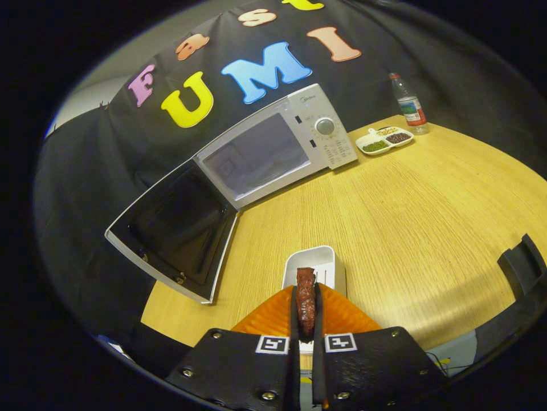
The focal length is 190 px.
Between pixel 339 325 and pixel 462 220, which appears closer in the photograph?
pixel 339 325

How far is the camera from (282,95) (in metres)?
0.70

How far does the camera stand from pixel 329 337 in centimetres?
5.9

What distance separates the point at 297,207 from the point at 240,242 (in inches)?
6.37

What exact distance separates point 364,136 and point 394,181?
0.875 ft

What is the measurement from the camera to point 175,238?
31.2cm

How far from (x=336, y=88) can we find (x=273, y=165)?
530 millimetres

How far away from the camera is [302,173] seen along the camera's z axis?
473 millimetres

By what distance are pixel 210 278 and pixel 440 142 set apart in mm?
627

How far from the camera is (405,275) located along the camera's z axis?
0.15m

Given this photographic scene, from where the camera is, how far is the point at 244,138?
436 millimetres

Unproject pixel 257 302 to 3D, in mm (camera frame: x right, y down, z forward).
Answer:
(-30, 166, 247)

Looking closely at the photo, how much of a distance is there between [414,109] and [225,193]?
0.59 metres

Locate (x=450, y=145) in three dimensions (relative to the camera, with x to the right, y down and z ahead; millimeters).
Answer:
(397, -173, 262)

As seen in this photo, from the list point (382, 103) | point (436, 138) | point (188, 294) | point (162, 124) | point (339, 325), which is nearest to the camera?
point (339, 325)

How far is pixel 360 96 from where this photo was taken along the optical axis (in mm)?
606

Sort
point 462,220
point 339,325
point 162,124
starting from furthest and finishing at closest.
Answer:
point 162,124 > point 462,220 > point 339,325

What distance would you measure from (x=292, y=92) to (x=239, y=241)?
734 mm

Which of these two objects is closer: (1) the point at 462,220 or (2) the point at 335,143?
(1) the point at 462,220

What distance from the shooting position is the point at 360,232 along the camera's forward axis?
0.815 feet

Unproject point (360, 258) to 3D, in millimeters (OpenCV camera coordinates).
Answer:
(110, 79, 212)

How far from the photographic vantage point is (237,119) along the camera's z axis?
0.80 metres

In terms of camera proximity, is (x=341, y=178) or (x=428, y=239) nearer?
(x=428, y=239)
